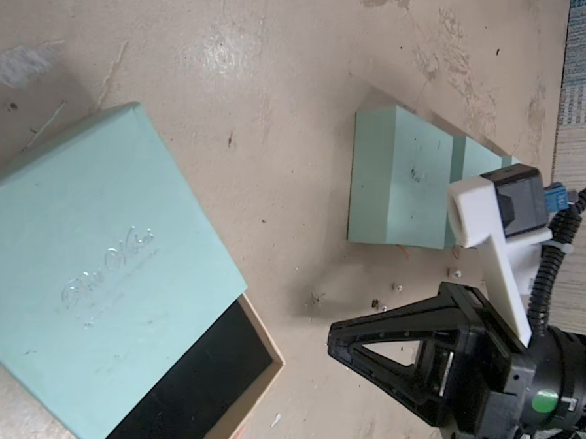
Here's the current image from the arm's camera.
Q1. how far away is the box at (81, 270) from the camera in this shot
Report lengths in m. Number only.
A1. 0.150

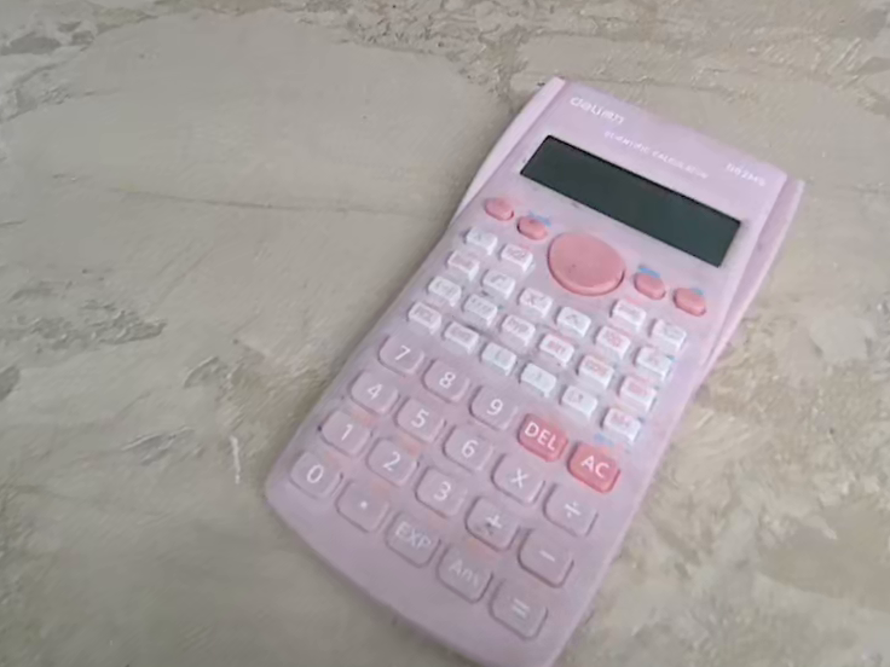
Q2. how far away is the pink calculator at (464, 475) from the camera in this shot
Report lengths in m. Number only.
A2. 0.180

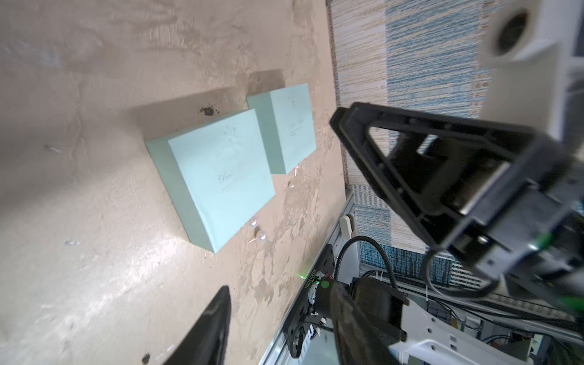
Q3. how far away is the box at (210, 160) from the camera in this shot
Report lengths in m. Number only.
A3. 0.158

